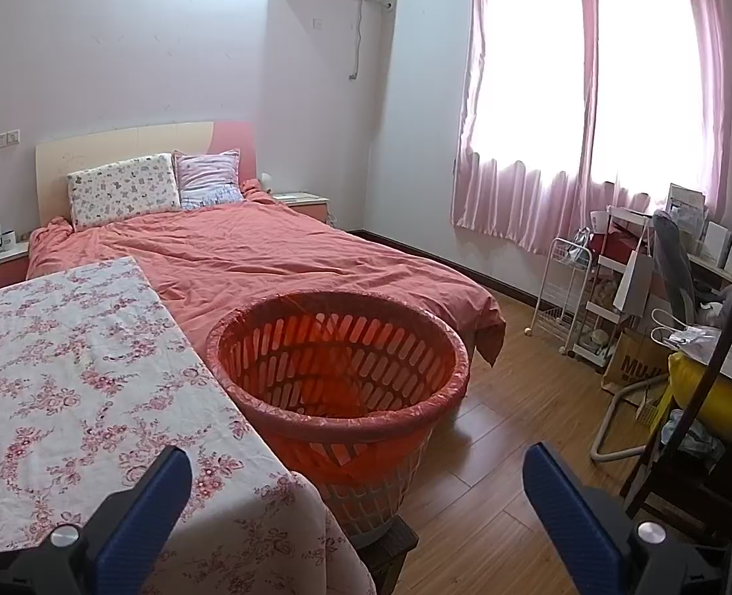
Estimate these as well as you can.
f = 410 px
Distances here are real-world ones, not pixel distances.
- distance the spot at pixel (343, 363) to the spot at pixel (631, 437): 1.44 meters
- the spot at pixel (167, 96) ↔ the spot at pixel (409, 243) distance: 2.15 meters
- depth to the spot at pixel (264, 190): 2.74 meters
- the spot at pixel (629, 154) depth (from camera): 1.79 meters
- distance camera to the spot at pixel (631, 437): 1.34 meters
